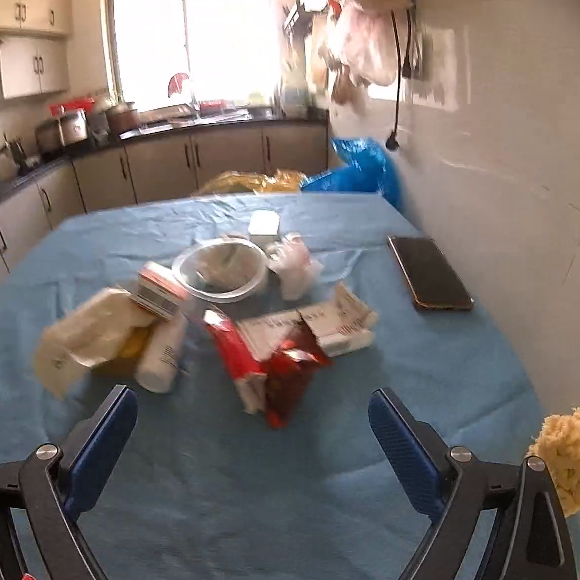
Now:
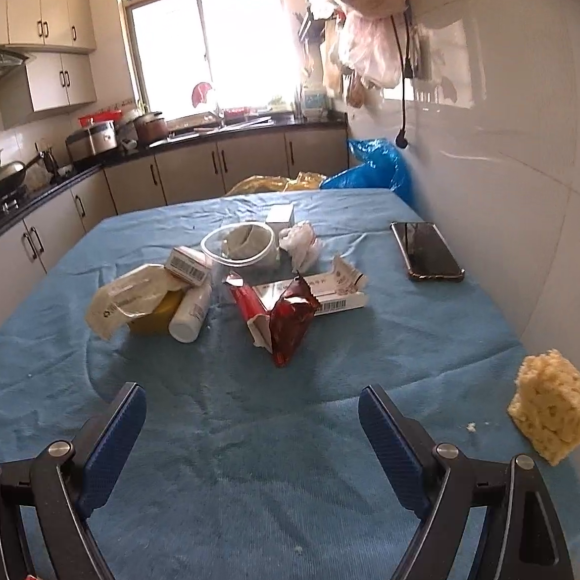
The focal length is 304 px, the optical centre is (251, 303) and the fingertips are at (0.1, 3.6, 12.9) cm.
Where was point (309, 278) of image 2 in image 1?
[305, 311]
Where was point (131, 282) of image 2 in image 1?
[89, 318]
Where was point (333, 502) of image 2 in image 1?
out of view
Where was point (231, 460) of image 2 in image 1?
[226, 552]
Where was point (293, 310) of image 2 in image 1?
[296, 369]
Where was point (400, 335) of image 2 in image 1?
[411, 382]
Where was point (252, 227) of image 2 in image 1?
[236, 247]
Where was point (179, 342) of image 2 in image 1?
[149, 392]
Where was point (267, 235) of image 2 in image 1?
[255, 258]
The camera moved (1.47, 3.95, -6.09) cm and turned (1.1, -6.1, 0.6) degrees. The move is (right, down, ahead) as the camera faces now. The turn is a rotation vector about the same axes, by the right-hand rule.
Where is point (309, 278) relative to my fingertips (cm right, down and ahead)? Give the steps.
Match in image 1: (305, 311)
Lens distortion: small
Without the rotation = (305, 311) rotated by (-1.1, 6.1, -0.6) degrees = (339, 316)
Disparity in y = 316 - 278 = 38 px
Pixels from centre = 316 - 303 = 13 px
Depth = (focal length × move down - pixels from centre × move ahead) / disparity = (304 × 3.95 - 13 × (-6.09)) / 38 = (1200.8 - (-79.17)) / 38 = 1279.97 / 38 = 33.7 cm
Right of the camera = (x - centre x) × depth / focal length = (309 - 251) × 33.7 / 304 = 6.4 cm
Down from the camera = (y - centre y) × depth / focal length = (278 - 303) × 33.7 / 304 = -2.8 cm
Offset = (right, down, depth) - fingertips = (6.4, -2.8, 33.7) - (0.1, 3.6, 12.9) = (6.3, -6.4, 20.8) cm
Between the fingers? no
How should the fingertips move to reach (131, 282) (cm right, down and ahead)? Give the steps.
Match in image 1: (89, 318)
Lens distortion: too large to triangulate
Estimated depth ≈ 29.2 cm
Right of the camera ≈ -12.2 cm
Down from the camera ≈ -2.1 cm
Offset = (right, down, depth) - fingertips = (-12.2, -2.1, 29.2) - (0.1, 3.6, 12.9) = (-12.3, -5.7, 16.3) cm
Between the fingers? no
